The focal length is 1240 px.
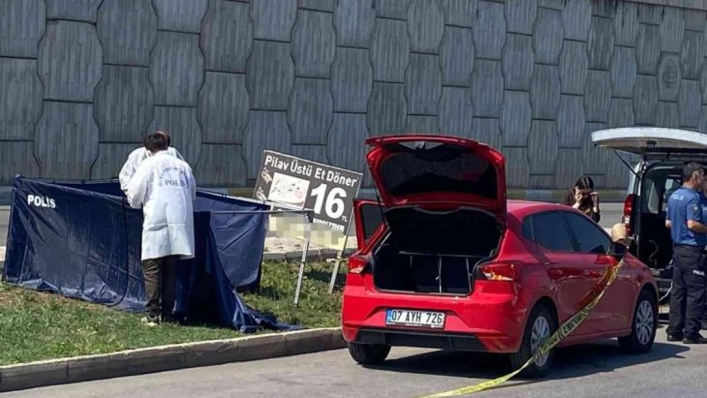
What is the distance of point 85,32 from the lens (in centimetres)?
2380

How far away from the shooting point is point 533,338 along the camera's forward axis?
1041 cm

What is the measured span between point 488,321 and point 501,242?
0.72m

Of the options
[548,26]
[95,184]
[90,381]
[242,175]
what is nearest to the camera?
[90,381]

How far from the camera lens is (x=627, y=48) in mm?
36281

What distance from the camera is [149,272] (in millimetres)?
11594

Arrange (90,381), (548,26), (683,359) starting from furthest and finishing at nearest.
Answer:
(548,26)
(683,359)
(90,381)

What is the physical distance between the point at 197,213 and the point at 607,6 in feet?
84.6

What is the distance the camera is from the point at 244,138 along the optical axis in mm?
26703

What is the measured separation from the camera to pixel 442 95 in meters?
31.0

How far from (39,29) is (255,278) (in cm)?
1132

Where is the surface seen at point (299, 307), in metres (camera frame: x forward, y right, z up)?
(13.16, -0.58, -1.15)

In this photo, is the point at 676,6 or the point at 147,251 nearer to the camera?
the point at 147,251

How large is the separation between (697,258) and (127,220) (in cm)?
572

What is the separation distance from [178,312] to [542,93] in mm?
23393

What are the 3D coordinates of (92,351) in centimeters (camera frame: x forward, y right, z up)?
(1016, -213, -125)

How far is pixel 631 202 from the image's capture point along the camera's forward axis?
14.8 metres

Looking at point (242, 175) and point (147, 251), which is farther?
point (242, 175)

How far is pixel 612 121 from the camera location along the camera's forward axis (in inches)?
1421

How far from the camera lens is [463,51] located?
31438mm

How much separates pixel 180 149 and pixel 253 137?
75.5 inches

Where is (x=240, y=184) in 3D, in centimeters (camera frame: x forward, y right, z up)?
(2661, -242, 31)

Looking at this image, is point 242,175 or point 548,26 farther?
point 548,26
